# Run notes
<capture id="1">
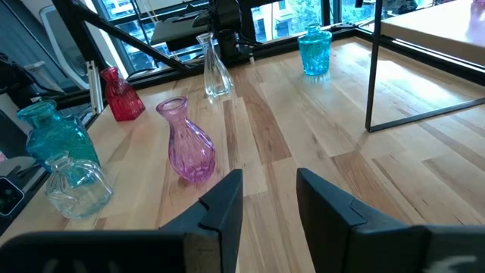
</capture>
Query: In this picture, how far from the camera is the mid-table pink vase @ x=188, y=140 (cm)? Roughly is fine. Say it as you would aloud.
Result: Thirty centimetres.
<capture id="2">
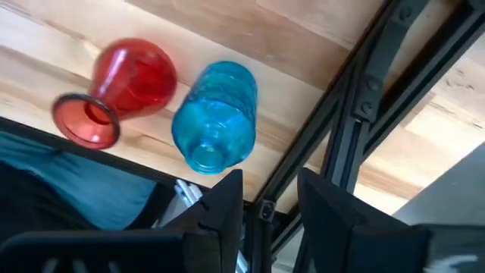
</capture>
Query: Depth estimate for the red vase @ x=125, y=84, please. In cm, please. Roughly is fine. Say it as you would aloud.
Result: Nineteen centimetres.
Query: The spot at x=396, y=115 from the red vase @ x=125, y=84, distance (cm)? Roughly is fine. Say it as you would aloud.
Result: Twenty-four centimetres.
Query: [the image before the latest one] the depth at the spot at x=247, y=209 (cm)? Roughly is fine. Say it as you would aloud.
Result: Twenty-eight centimetres.
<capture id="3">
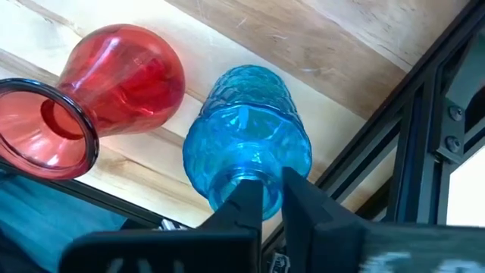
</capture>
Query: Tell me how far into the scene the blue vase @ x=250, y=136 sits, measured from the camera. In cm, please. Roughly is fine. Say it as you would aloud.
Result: Eleven centimetres.
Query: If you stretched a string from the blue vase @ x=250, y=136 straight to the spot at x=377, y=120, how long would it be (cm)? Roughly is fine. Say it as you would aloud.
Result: Thirteen centimetres.
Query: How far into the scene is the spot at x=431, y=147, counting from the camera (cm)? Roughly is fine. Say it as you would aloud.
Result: Fourteen centimetres.
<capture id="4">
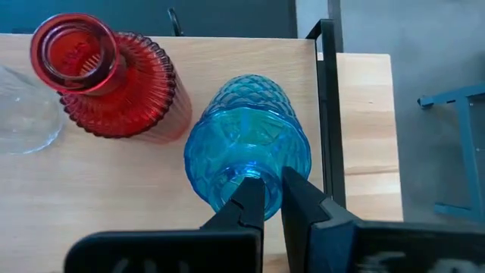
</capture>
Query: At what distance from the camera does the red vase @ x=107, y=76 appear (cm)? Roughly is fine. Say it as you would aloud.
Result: Nine centimetres.
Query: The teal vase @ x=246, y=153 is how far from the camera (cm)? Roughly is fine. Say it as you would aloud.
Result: Ten centimetres.
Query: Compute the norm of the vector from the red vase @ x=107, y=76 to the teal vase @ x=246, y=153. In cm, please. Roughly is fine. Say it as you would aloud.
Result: Six centimetres.
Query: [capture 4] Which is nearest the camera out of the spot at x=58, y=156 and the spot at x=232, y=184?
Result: The spot at x=232, y=184.
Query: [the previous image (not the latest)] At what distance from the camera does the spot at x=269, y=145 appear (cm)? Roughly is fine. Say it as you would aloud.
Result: Eleven centimetres.
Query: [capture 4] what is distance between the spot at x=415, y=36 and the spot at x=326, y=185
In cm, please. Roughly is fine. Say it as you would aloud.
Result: One hundred fifty-five centimetres.
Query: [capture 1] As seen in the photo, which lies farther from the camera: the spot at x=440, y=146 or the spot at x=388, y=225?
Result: The spot at x=440, y=146.
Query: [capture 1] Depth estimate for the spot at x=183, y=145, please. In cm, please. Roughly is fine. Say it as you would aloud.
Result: Thirty centimetres.
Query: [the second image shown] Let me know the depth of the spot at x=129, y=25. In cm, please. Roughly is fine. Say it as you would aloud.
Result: Twenty-two centimetres.
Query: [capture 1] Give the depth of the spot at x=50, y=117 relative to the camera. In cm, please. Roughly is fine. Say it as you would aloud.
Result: Thirty-three centimetres.
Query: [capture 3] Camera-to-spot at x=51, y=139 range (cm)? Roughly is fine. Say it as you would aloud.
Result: Ten centimetres.
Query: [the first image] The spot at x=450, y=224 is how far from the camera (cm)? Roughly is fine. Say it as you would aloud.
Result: Twenty-two centimetres.
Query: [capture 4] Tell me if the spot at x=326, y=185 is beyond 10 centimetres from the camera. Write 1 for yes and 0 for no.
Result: 1
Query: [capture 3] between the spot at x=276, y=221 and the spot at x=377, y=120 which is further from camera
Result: The spot at x=276, y=221.
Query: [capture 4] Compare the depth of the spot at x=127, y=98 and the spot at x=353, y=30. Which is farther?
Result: The spot at x=353, y=30.
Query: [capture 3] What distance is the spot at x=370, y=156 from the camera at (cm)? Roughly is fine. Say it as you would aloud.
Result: Nineteen centimetres.
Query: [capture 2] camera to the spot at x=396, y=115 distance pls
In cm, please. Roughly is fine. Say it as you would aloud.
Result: Twenty-three centimetres.
